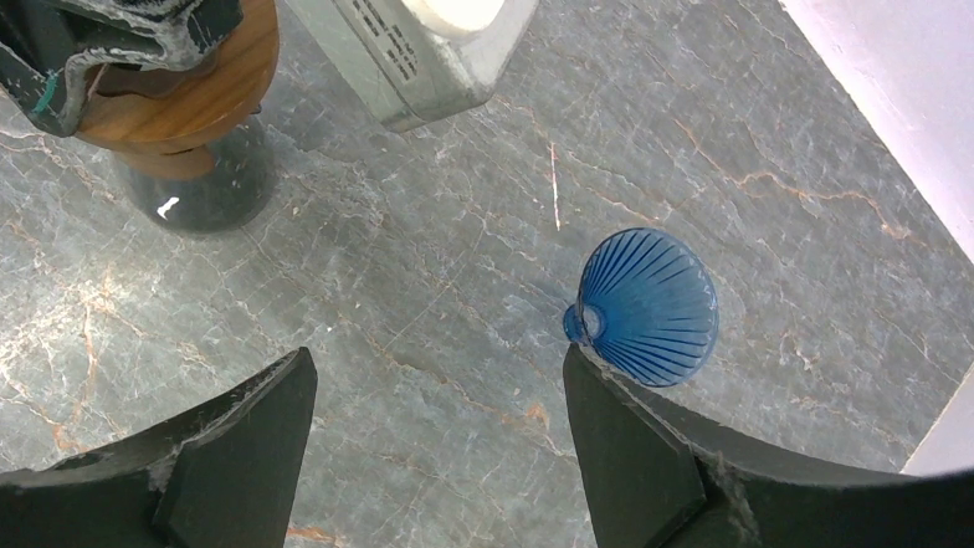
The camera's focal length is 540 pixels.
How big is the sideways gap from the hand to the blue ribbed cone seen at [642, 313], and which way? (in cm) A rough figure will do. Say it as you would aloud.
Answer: right: thirteen centimetres
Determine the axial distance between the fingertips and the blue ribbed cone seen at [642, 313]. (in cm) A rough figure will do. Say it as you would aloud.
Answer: fourteen centimetres
